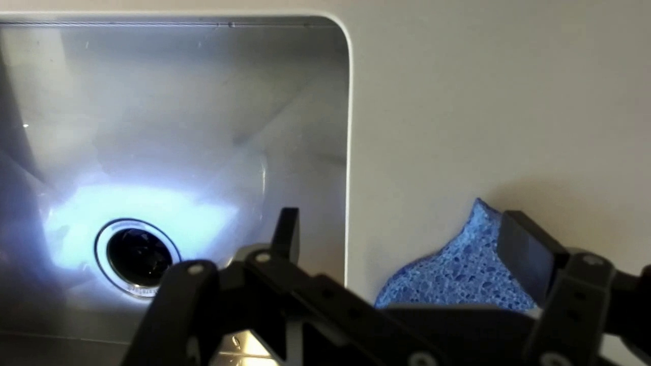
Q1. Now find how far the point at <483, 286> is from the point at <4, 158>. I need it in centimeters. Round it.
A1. The distance is about 54 cm.

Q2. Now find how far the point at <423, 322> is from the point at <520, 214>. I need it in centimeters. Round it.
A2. The distance is about 8 cm.

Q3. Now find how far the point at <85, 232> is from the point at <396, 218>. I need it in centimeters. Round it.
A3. The distance is about 43 cm.

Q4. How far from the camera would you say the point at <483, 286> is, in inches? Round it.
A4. Looks like 9 in.

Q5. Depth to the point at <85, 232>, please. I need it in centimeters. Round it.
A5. Approximately 48 cm.

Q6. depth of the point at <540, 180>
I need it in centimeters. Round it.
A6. Its depth is about 22 cm.

